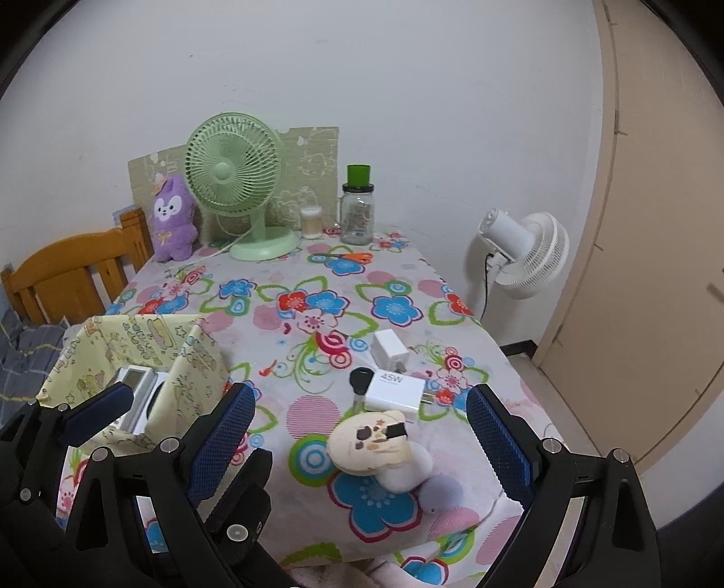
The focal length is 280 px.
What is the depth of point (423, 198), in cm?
74.7
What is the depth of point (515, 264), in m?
0.711
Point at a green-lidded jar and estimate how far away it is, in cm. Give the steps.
Position in the image: (358, 201)
Opposite edges: (340, 204), (374, 205)
Size in pixels = sqrt((374 - 340)**2 + (205 - 204)**2) = 34 px
Physical size ~ 7.5 cm
Depth = focal length * physical size / size in pixels = 280 * 7.5 / 34 = 61.8 cm
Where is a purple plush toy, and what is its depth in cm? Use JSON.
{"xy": [174, 235], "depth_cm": 54.8}
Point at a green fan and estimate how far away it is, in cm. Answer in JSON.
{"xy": [232, 166], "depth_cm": 41.1}
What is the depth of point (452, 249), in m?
0.866
